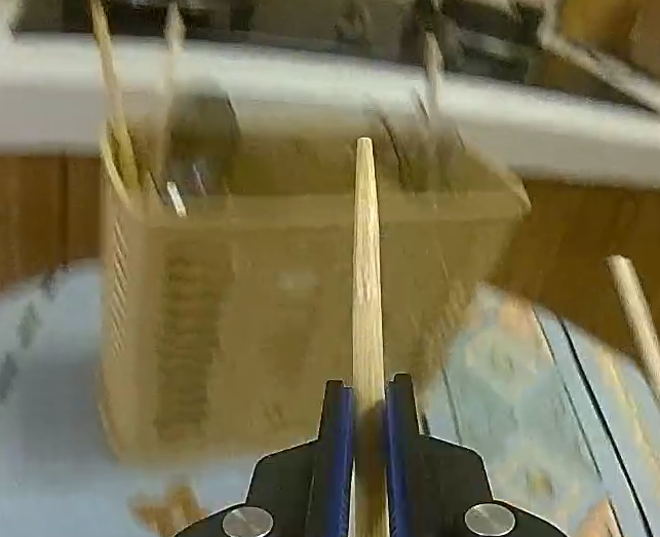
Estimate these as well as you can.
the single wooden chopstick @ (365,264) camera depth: 15.1 centimeters
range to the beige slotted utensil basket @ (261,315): 25.6 centimeters
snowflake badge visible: false
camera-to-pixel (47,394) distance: 30.5 centimeters
